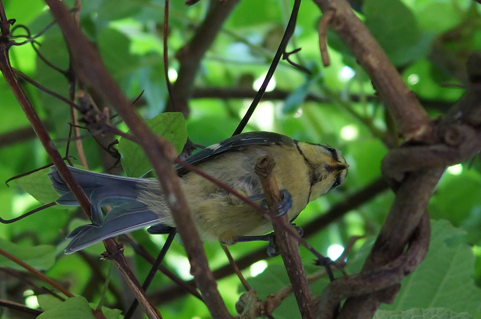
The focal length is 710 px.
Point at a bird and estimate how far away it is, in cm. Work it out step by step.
Position in the image: (207, 196)
Edges: (57, 203), (346, 167)
Apparent size = sqrt((346 - 57)^2 + (203 - 167)^2) = 291 px
Actual size ≈ 11.0 cm
Depth = focal length * actual size / apparent size = 710 * 11.0 / 291 = 26.8 cm
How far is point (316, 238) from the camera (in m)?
0.39
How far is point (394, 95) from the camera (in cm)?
20.5
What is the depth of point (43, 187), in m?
0.25
